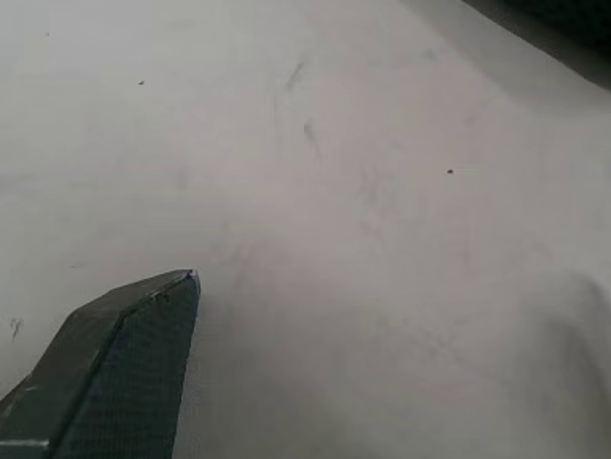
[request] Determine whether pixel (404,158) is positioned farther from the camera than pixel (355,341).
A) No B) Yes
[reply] B) Yes
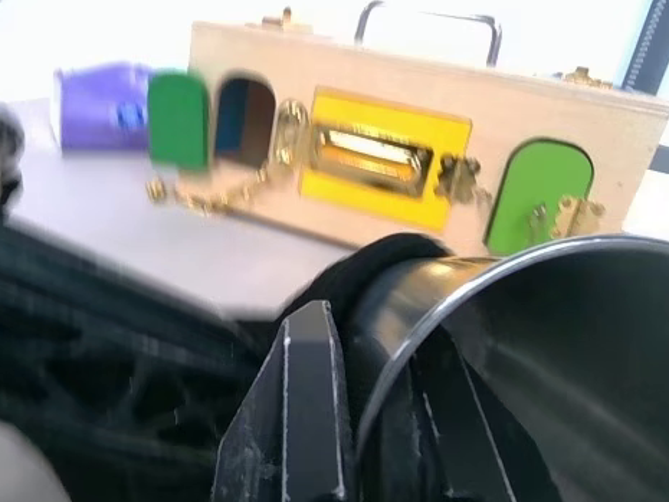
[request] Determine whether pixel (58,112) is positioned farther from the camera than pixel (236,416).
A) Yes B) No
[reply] A) Yes
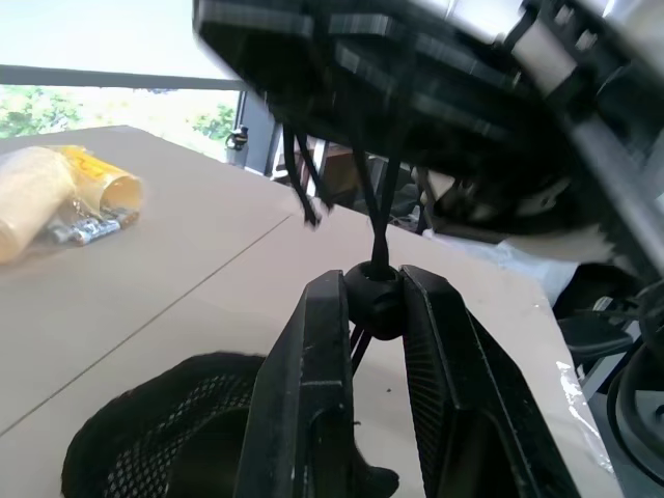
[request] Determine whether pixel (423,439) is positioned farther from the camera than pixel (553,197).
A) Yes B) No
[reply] B) No
